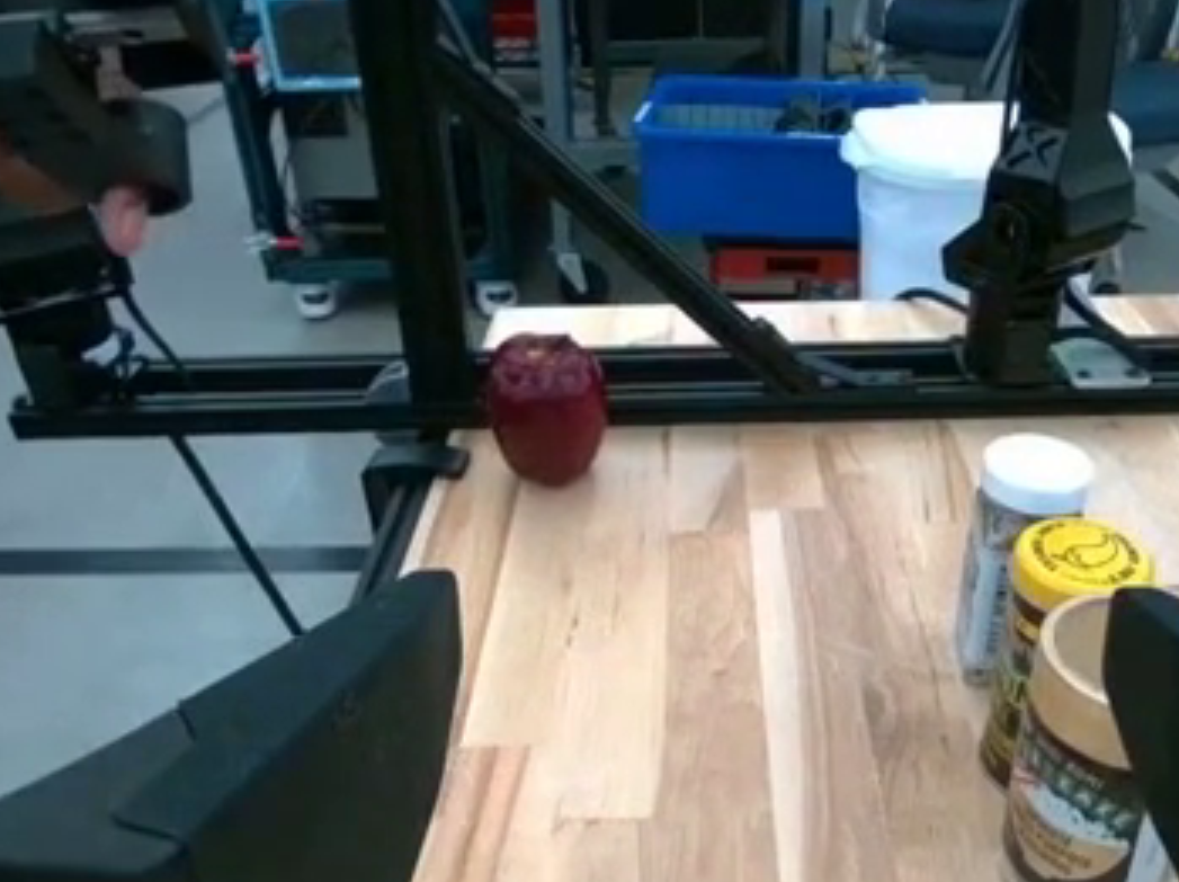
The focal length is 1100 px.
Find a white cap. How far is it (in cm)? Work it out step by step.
Position in the image: (1038, 471)
Endpoints: (984, 474), (1092, 474)
Size in pixels = 1092 - 984 = 108 px
Actual size ≈ 4.4 cm
Distance = focal length * actual size / size in pixels = 1100 * 4.4 / 108 = 44.8 cm
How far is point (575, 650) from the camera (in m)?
0.522
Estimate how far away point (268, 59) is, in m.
2.332
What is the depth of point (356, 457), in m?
2.093
